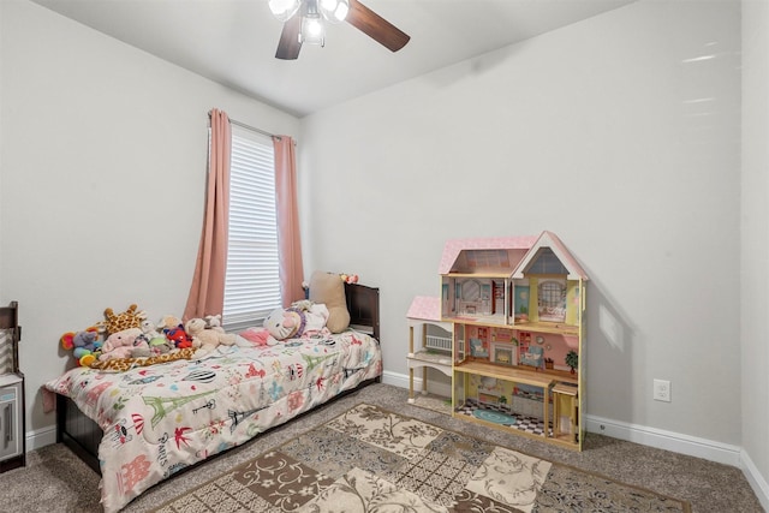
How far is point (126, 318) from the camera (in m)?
2.48
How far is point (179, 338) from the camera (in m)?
2.62
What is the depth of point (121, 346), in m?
2.34
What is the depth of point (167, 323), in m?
2.67
